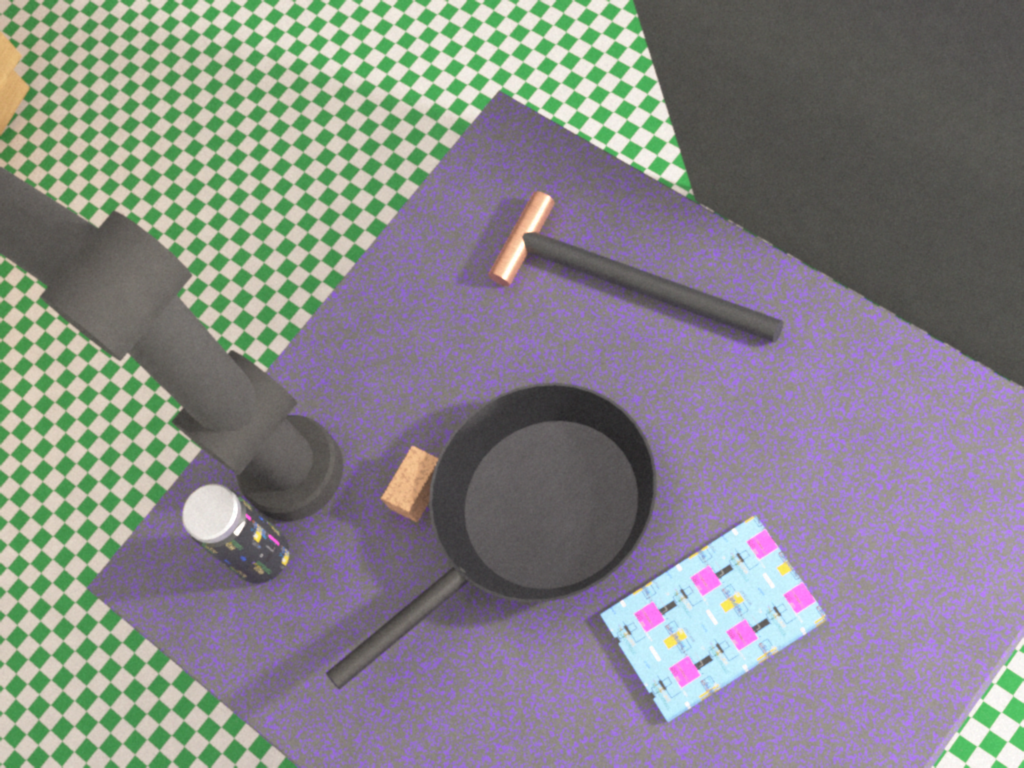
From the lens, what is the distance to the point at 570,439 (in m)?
1.88

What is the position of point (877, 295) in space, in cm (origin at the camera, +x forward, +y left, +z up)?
(253.5, -52.2, 12.6)

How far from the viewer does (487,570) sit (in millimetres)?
1838

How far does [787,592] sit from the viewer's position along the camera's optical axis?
5.744 ft

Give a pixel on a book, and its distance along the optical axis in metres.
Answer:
[713, 617], 1.759 metres

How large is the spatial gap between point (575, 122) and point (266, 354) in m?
0.61

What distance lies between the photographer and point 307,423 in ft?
6.34

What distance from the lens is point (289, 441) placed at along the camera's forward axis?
184.9 cm

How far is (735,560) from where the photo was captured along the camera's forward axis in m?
1.78

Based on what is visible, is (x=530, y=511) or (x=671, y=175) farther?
(x=671, y=175)

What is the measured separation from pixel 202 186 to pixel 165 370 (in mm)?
1406

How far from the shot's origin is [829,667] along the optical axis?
1722 mm

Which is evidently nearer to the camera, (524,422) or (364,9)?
(524,422)

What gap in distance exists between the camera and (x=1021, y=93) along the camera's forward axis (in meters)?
1.81

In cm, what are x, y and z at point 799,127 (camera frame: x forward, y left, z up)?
(223.4, -36.2, 32.3)

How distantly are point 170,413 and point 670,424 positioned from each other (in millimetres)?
1157

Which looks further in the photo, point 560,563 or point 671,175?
point 671,175

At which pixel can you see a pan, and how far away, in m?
(530, 504), 1.863 m

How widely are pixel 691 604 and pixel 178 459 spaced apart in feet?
3.95
